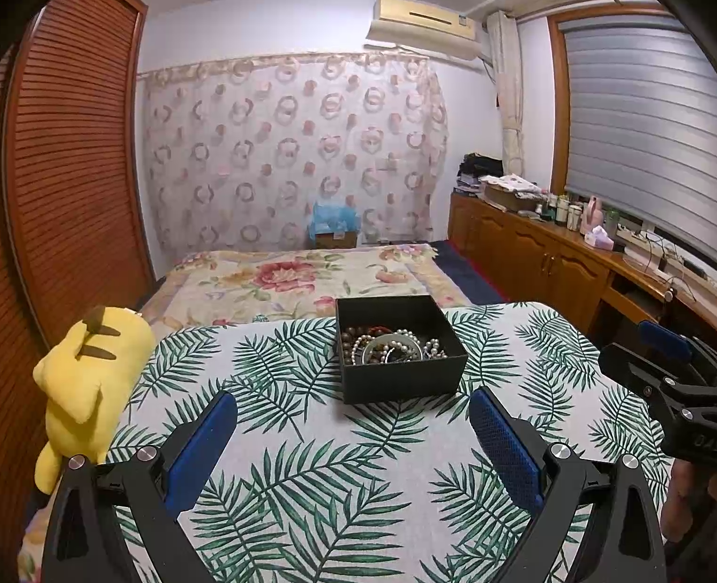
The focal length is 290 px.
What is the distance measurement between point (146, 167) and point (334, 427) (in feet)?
7.53

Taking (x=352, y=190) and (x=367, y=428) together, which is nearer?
(x=367, y=428)

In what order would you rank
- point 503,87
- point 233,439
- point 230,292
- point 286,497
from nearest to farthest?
point 286,497 < point 233,439 < point 230,292 < point 503,87

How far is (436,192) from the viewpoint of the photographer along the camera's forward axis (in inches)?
87.24

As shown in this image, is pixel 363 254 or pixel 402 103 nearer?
pixel 363 254

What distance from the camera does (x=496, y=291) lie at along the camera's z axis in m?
1.13

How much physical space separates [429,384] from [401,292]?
84.8 centimetres

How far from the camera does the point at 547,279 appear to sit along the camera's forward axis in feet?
4.42

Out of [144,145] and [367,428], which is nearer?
[367,428]

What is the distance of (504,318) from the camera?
436 mm

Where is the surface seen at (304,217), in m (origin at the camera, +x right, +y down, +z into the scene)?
(-0.399, -0.553, 2.097)

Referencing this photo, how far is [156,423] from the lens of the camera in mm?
234

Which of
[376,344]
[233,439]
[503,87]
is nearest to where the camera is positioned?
[233,439]

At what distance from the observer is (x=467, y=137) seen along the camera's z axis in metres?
2.03

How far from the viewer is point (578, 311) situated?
3.745 feet

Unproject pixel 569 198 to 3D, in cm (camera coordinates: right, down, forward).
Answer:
(145.4, -66.8, 154.0)

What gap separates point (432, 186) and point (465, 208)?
1.027 feet

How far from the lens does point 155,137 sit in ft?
4.95

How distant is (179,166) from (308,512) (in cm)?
222.8

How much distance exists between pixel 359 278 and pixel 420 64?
72.07 inches

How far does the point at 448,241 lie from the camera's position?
1623 millimetres

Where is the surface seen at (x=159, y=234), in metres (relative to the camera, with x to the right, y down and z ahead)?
(-1.526, -0.468, 1.833)

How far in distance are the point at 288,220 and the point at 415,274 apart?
1.20 m
